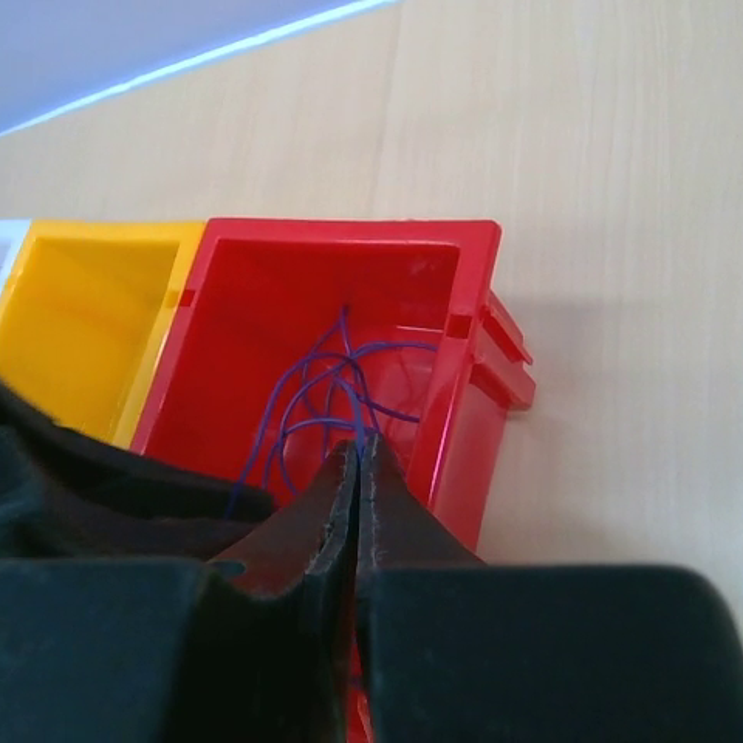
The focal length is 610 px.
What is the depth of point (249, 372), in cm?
24.4
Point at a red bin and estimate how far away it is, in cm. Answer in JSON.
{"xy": [270, 282], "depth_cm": 23.9}
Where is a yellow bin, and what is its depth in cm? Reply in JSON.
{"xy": [81, 321], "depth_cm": 30.0}
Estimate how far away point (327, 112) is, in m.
0.34
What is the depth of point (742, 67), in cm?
24.3
